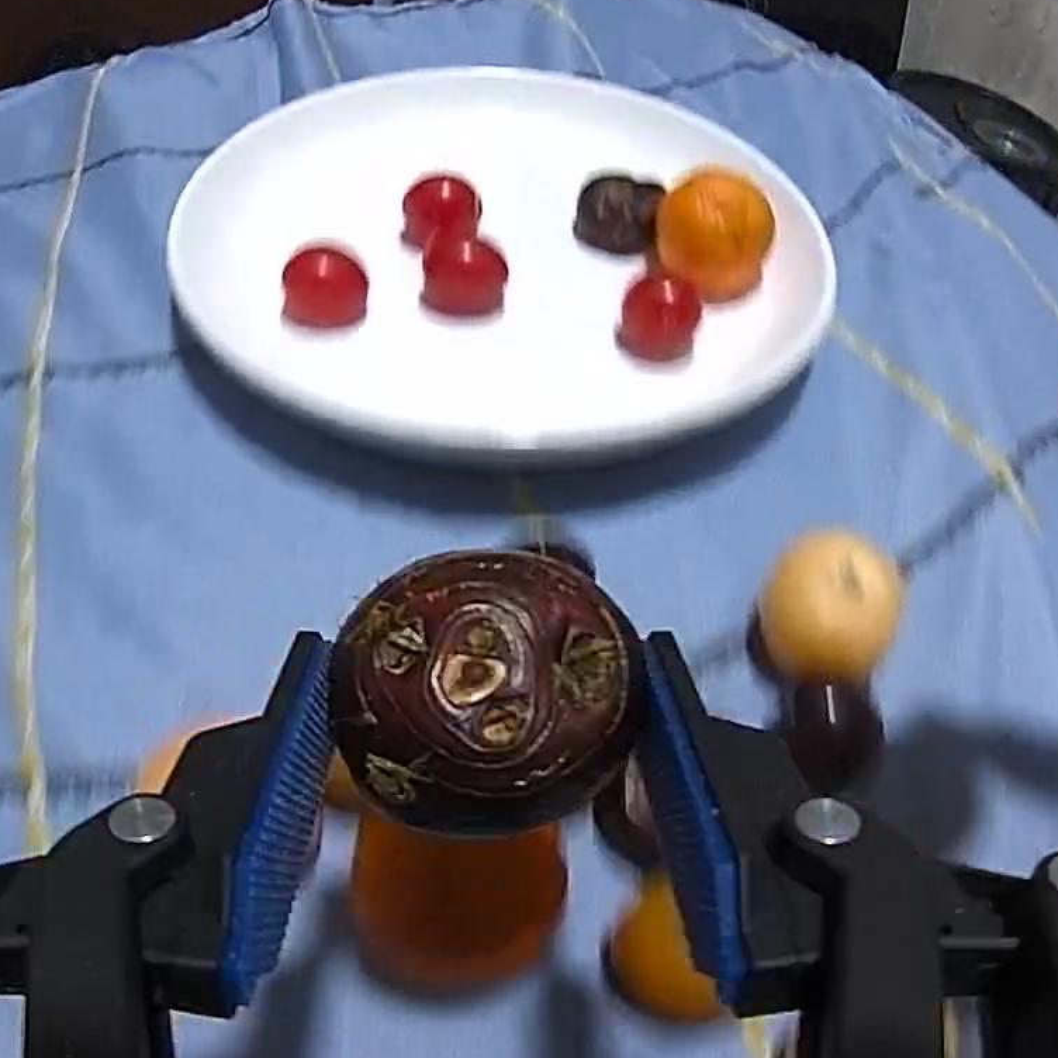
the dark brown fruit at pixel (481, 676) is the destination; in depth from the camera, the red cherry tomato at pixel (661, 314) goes closer
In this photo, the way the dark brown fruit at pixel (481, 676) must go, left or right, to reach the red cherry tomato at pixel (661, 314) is right.
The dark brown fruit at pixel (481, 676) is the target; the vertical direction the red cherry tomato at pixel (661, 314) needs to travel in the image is down.
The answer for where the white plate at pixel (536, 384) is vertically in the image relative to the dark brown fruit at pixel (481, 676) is up.
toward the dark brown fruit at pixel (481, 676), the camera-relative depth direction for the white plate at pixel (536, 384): closer
